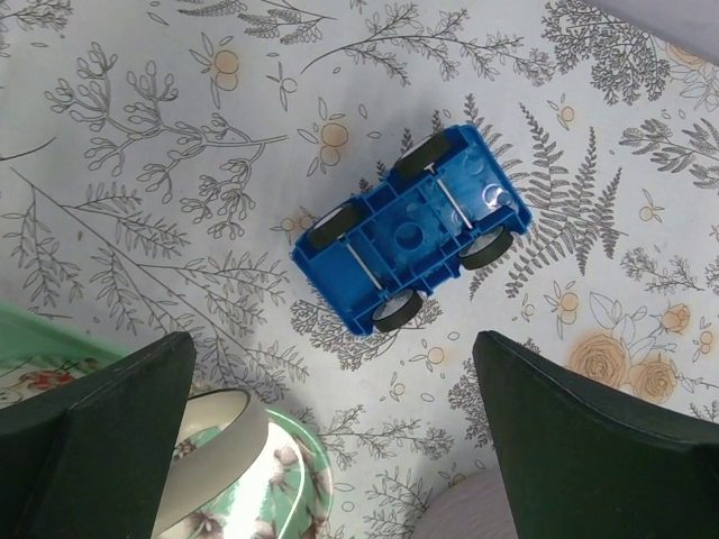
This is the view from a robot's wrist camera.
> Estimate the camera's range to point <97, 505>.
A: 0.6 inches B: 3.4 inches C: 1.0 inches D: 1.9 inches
B
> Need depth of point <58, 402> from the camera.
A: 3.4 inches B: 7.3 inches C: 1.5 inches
A
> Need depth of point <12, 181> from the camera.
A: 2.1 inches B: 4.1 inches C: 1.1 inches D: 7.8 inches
D
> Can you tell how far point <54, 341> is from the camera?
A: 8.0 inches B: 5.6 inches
A
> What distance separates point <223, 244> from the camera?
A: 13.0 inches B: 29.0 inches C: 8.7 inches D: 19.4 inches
C
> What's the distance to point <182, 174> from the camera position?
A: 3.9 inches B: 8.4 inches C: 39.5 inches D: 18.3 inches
B
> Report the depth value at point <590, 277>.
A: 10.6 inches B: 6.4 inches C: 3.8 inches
A
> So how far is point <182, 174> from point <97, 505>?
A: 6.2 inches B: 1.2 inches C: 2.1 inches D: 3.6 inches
A
